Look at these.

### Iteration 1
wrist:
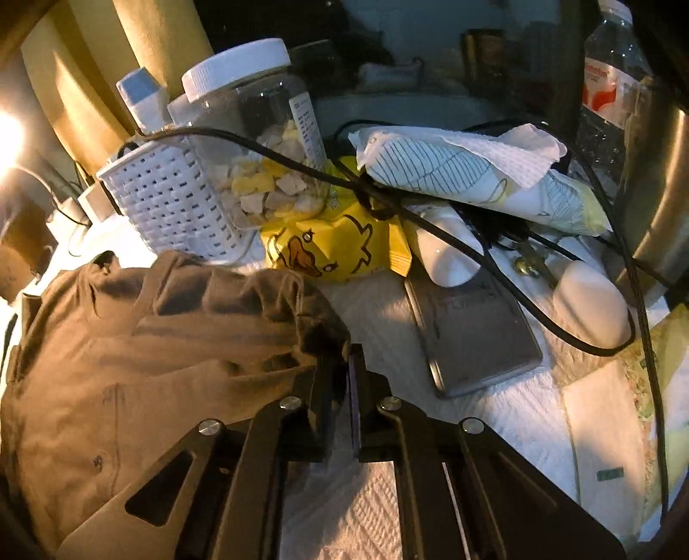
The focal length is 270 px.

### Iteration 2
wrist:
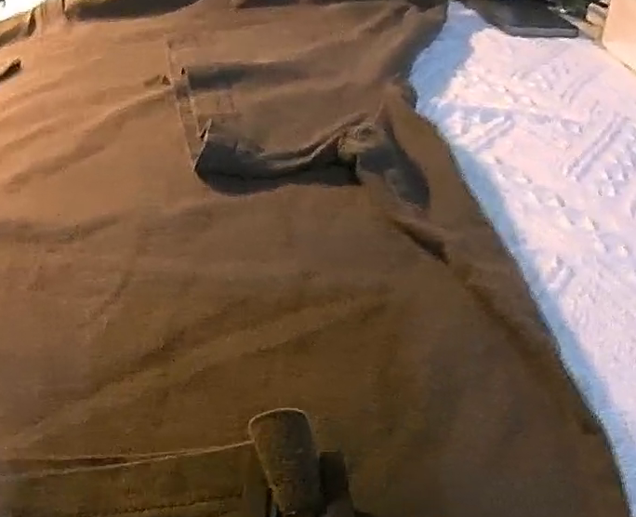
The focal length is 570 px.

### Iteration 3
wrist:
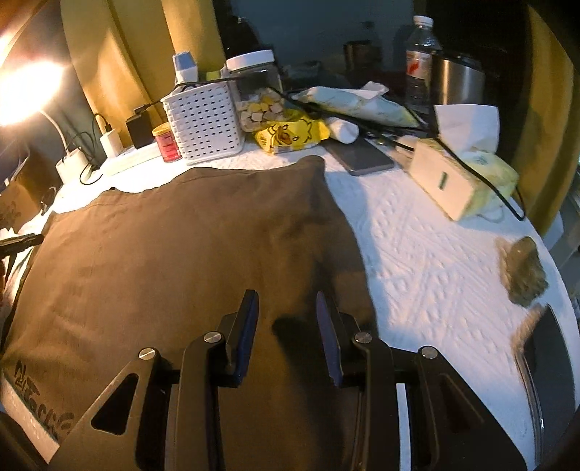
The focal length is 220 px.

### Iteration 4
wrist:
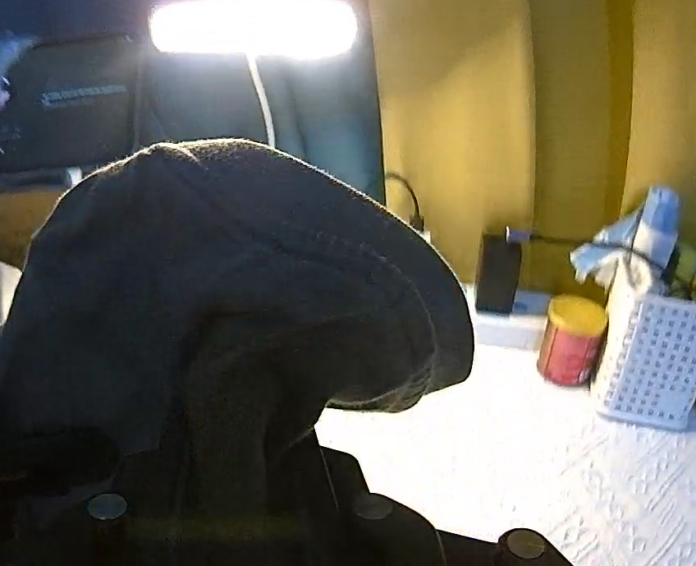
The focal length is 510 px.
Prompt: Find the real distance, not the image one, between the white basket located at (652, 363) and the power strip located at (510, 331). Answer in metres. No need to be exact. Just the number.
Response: 0.15

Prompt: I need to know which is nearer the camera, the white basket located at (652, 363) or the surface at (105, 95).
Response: white basket located at (652, 363)

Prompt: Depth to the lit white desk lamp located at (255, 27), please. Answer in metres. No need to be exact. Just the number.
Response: 0.34

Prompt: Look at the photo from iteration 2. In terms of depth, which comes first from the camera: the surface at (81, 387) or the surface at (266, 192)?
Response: surface at (81, 387)

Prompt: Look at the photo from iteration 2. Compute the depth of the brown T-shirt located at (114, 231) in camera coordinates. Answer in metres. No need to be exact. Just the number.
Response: 0.20

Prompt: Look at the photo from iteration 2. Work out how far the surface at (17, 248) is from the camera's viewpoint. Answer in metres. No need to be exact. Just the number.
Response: 0.20

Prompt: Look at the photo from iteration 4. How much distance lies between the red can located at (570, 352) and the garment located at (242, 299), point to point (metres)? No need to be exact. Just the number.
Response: 0.37

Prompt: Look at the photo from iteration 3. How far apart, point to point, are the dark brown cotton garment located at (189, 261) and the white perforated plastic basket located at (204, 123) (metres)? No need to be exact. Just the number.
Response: 0.20

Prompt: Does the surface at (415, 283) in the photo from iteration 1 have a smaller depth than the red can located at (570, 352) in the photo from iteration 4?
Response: Yep.

